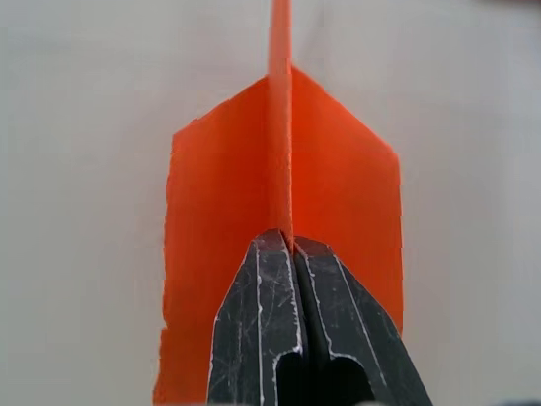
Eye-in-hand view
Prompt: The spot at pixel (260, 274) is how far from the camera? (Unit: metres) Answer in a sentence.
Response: That's 0.071 m.

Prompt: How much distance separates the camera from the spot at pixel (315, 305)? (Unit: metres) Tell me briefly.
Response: Close to 0.066 m.

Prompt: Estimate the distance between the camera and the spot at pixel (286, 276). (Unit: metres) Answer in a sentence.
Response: It's roughly 0.071 m from the lens.

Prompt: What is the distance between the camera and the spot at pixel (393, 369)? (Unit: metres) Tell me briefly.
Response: Around 0.059 m.

